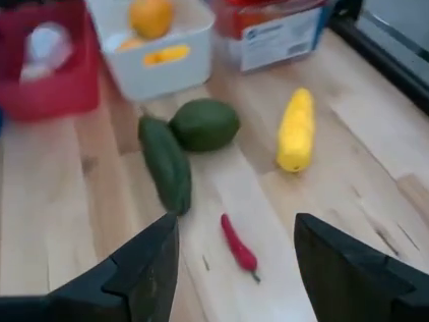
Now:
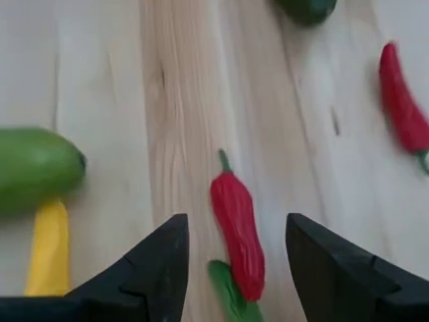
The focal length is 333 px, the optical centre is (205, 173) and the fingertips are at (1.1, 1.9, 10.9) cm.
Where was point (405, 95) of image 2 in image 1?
[236, 241]
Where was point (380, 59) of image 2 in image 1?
[221, 224]
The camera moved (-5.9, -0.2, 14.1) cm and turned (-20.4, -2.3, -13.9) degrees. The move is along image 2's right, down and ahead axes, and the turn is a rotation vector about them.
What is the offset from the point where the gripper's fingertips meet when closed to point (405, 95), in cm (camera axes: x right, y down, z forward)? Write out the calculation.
Match in image 1: (236, 241)
Lens distortion: small
With the camera's turn undone = (236, 241) rotated by (20.4, 2.3, 13.9) degrees = (246, 129)
Disparity in x = 246 - 405 = -159 px
Pixels from centre = 246 - 205 = 41 px
Depth = (focal length × move right - pixels from centre × move ahead) / disparity = (333 × (-5.9) - 41 × 14.1) / (-159) = (-1964.7 - 578.1) / (-159) = -2542.8 / (-159) = 16.0 cm
Right of the camera = (x - centre x) × depth / focal length = (405 - 205) × 16.0 / 333 = 9.6 cm
Down from the camera = (y - centre y) × depth / focal length = (95 - 173) × 16.0 / 333 = -3.7 cm
From the fingertips = (right, down, depth) - fingertips = (9.6, -3.7, 16.0) - (1.1, 1.9, 10.9) = (8.5, -5.6, 5.1) cm
If I closed now, would that point be between the fingertips? no
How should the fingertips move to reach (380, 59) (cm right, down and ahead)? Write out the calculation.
Match in image 1: (221, 224)
Lens distortion: small
With the camera's turn undone = (221, 224) rotated by (20.4, 2.3, 13.9) degrees = (236, 109)
Disparity in x = 236 - 380 = -144 px
Pixels from centre = 236 - 205 = 31 px
Depth = (focal length × move right - pixels from centre × move ahead) / disparity = (333 × (-5.9) - 31 × 14.1) / (-144) = (-1964.7 - 437.1) / (-144) = -2401.8 / (-144) = 16.7 cm
Right of the camera = (x - centre x) × depth / focal length = (380 - 205) × 16.7 / 333 = 8.8 cm
Down from the camera = (y - centre y) × depth / focal length = (59 - 173) × 16.7 / 333 = -5.7 cm
From the fingertips = (right, down, depth) - fingertips = (8.8, -5.7, 16.7) - (1.1, 1.9, 10.9) = (7.7, -7.6, 5.8) cm
If I closed now, would that point be between the fingertips? no
